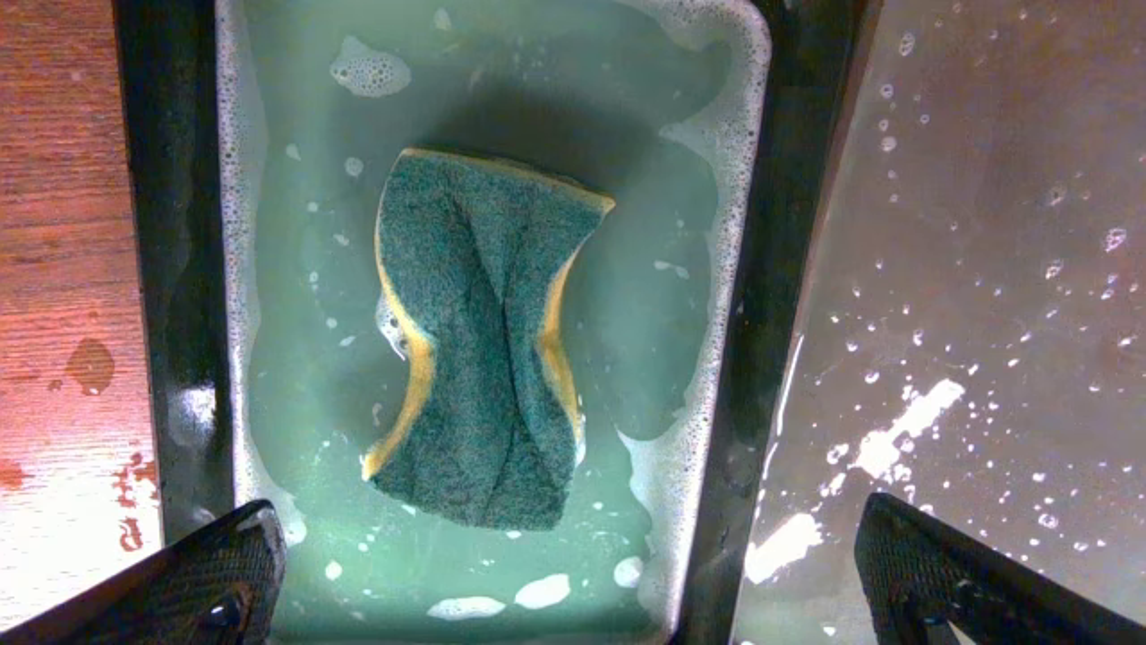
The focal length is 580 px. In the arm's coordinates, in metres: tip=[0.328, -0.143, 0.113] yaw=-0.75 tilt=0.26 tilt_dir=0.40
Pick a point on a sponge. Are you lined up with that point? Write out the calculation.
Sponge: at (480, 341)
Spot straight below the gripper: (539, 361)
Gap right in the picture ≈ -0.019 m
Gap up in the picture ≈ 0.008 m
Picture right, in the arm's axes = (cos(yaw), sin(yaw)) = (cos(-0.75), sin(-0.75)) = (0.732, -0.682)
Picture up, in the arm's axes = (-sin(yaw), cos(yaw)) = (0.682, 0.732)
Move = gap right × picture right + gap up × picture up = -0.019 × (0.732, -0.682) + 0.008 × (0.682, 0.732) = (-0.008, 0.019) m
Goal = tip + move = (0.328, -0.143) + (-0.008, 0.019) = (0.320, -0.124) m
Length of the move = √((-0.008)² + 0.019²) = 0.021 m
Lined up (within 0.02 m)? 0.021 ≥ 0.02, so no
